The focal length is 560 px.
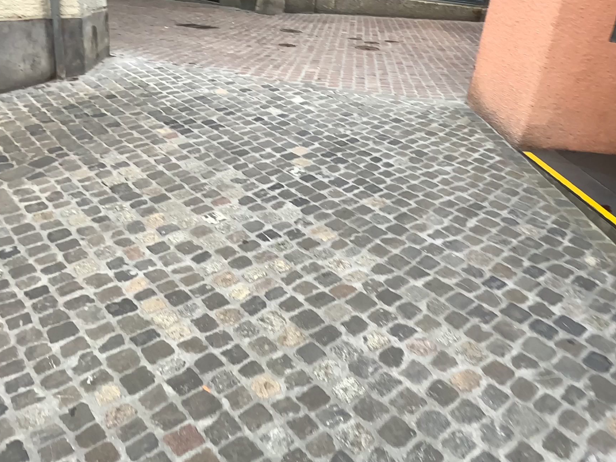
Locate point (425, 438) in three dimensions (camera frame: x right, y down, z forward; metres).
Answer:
(0.36, 0.63, 1.71)

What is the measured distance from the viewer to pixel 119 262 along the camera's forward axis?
8.11 ft

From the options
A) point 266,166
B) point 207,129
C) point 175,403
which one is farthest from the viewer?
point 207,129

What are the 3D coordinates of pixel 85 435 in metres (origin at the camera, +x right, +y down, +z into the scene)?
(-0.66, 0.61, 1.69)

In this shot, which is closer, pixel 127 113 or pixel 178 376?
pixel 178 376

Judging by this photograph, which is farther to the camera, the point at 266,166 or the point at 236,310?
the point at 266,166

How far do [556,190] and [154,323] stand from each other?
235cm

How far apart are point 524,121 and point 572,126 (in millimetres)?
289

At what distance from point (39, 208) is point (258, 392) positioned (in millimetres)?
1689

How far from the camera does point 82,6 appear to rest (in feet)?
14.2

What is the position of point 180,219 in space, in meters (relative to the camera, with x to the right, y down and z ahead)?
(-0.63, -0.06, 2.79)

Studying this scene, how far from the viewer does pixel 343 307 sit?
88.3 inches

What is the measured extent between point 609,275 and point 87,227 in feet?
7.91

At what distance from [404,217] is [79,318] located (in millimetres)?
1574

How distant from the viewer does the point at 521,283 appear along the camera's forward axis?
7.87 ft

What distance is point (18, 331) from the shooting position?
2.05 m

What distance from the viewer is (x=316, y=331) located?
6.96ft

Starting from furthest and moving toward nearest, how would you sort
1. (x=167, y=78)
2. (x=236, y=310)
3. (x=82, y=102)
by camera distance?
(x=167, y=78) → (x=82, y=102) → (x=236, y=310)

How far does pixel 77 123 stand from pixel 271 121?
1.32 metres

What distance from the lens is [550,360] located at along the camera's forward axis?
2.01 metres

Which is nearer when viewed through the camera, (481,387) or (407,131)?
(481,387)

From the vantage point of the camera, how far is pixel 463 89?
4919mm

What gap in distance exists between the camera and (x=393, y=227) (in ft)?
9.04
